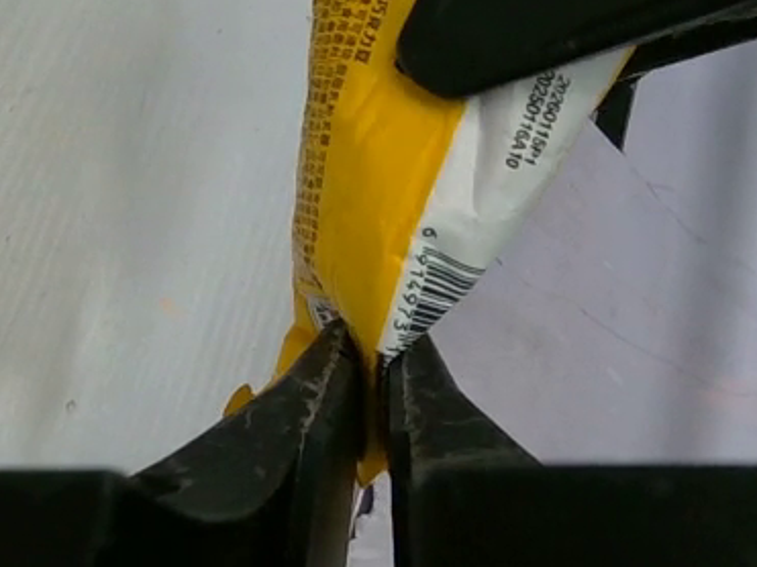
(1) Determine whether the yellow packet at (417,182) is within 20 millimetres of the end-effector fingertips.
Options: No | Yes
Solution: No
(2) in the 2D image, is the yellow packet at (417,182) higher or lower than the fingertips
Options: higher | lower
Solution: higher
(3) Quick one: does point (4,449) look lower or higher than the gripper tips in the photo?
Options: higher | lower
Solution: lower
